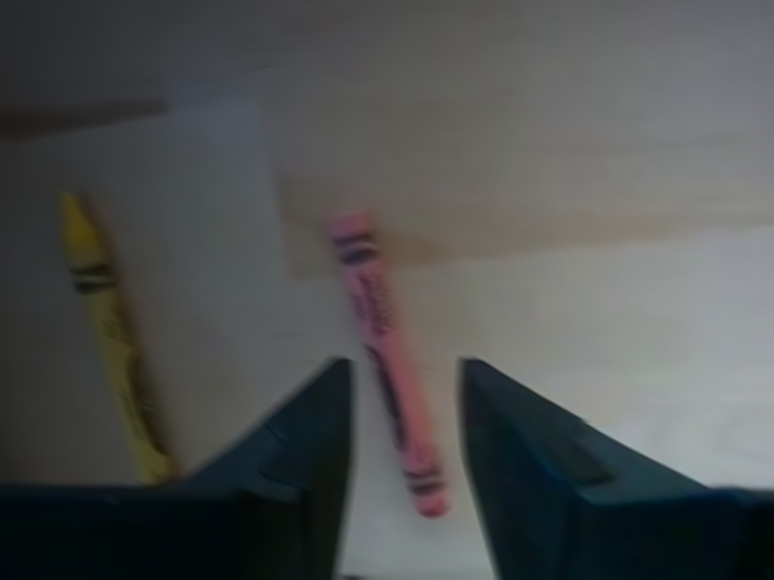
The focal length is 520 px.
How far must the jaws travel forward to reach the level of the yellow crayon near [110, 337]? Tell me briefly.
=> Around 33 millimeters to go.
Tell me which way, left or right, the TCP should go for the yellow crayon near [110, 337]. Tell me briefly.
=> Going by the photo, left.
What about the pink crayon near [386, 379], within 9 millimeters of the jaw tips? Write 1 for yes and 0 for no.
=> 0
